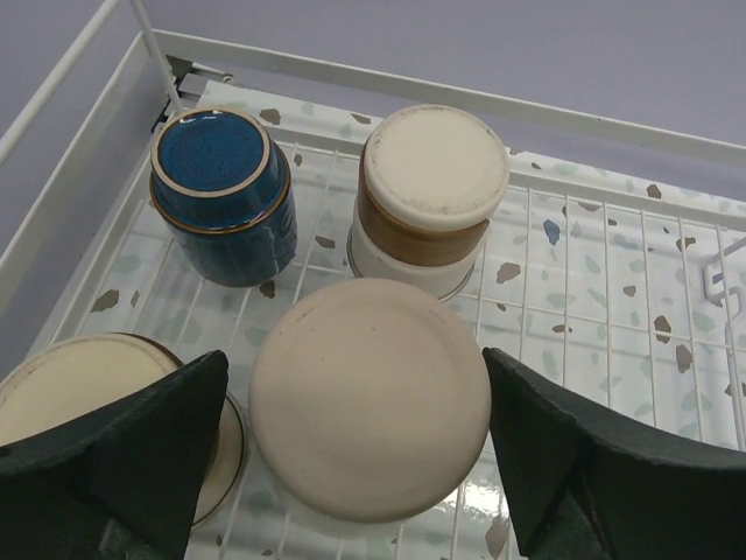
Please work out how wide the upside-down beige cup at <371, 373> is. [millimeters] 58 millimeters or so.
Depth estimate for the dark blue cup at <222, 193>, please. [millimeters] The camera is 189 millimeters from the dark blue cup at <222, 193>.
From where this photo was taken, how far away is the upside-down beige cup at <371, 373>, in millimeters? Roughly 111 millimeters.
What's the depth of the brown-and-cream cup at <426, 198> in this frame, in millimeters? 189 millimeters.
